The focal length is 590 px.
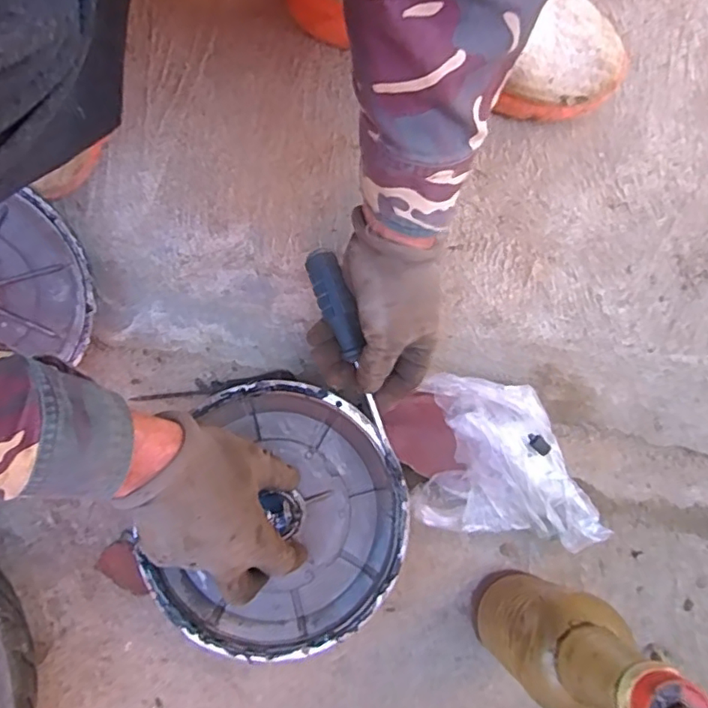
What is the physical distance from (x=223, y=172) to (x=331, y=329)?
0.170 m

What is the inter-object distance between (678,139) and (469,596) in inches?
17.44

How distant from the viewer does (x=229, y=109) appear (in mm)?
509

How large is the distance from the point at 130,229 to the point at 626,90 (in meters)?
0.451

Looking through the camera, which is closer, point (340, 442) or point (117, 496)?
point (117, 496)

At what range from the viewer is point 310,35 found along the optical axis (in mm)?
499

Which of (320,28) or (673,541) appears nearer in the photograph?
(320,28)

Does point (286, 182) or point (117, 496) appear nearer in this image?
point (117, 496)

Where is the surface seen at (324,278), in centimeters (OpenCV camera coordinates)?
(-2.4, -6.1, 47.6)

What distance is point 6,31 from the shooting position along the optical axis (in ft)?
0.634

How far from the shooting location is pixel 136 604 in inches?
20.47

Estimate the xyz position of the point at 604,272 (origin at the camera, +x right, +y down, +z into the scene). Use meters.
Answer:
(0.222, -0.072, 0.519)

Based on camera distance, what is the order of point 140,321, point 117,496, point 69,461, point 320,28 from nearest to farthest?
point 69,461, point 117,496, point 320,28, point 140,321

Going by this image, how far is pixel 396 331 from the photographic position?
43.0 cm

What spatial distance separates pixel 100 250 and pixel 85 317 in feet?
0.206

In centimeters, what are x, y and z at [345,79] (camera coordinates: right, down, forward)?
(-0.7, -23.5, 50.4)

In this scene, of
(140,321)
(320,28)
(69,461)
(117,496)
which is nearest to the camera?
(69,461)

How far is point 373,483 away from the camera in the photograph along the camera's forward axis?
19.66 inches

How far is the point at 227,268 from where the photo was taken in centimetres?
52.8

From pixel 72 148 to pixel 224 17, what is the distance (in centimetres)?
19.8

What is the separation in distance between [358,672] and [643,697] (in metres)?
0.314

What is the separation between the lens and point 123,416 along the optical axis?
363 millimetres

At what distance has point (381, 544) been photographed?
0.486 metres
